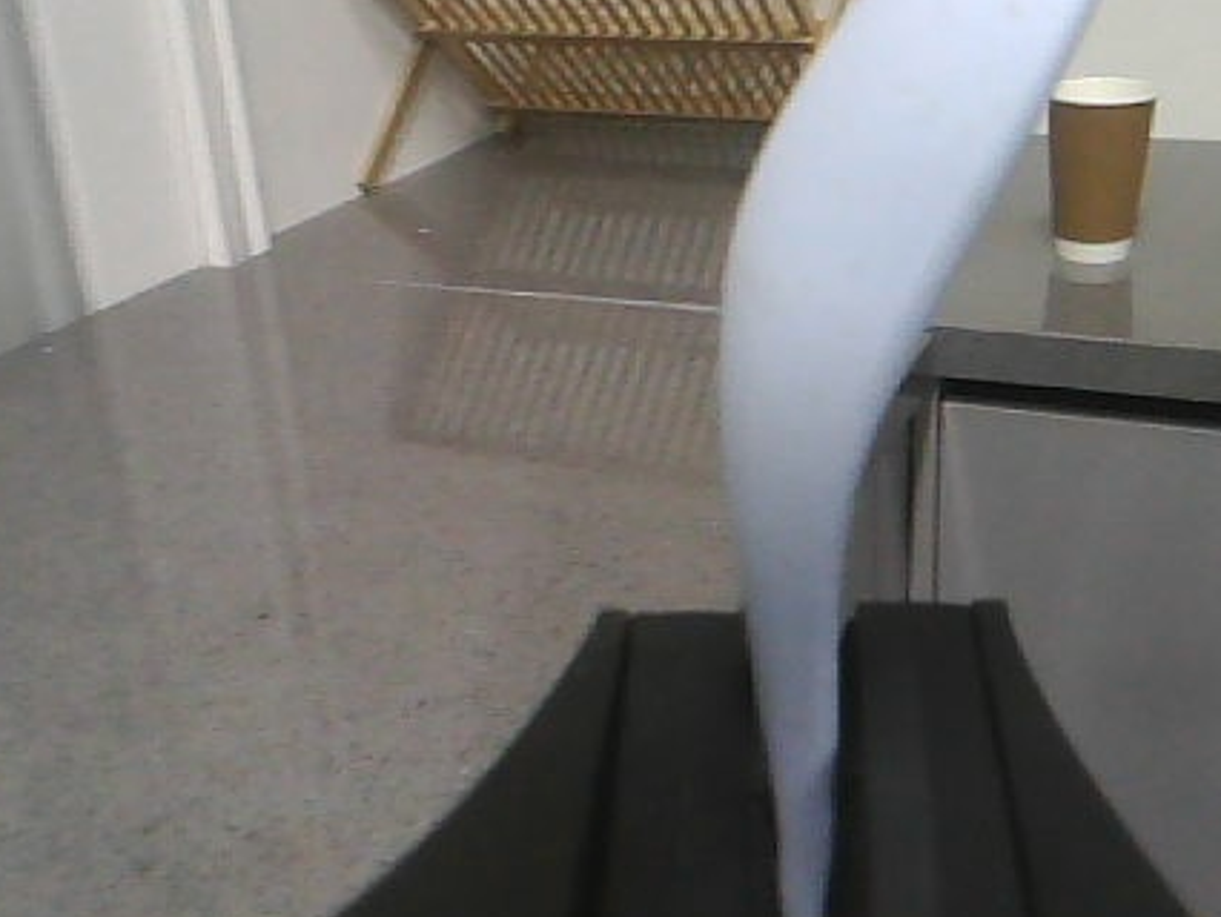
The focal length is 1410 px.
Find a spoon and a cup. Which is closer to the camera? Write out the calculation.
Spoon: at (892, 147), depth ≈ 10.4 cm
Cup: at (1102, 118), depth ≈ 107.6 cm
Depths: 10.4 < 107.6
Closer to the camera: spoon
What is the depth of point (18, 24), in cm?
103.3
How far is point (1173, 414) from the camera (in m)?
1.002
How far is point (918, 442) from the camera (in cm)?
106.4
